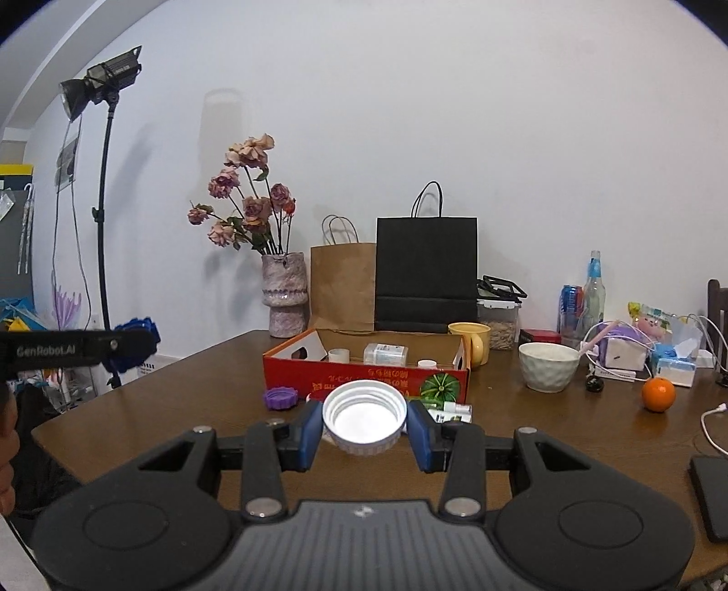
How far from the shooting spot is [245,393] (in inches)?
22.52

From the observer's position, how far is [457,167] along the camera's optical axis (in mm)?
838

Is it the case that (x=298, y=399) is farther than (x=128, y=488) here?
Yes

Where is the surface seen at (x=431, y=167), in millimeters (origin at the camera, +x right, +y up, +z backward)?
(185, 447, -858)

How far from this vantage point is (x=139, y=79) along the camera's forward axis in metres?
1.068

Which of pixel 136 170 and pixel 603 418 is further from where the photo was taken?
pixel 136 170

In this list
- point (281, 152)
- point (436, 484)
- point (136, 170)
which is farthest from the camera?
point (136, 170)

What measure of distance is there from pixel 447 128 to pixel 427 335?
600mm

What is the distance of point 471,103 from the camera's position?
0.780 meters

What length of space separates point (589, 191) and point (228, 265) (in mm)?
1178

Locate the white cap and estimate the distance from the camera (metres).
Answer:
(364, 416), 0.134 metres

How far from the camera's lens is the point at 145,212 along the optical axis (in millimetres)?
1179

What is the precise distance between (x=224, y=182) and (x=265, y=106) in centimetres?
42.3

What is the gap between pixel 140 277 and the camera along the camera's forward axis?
125.1 centimetres

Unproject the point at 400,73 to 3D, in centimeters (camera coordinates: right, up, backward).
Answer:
(10.7, 76.8, -80.9)

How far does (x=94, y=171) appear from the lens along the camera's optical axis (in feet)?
4.109

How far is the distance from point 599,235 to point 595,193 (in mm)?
122

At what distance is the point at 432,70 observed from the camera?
0.782 metres
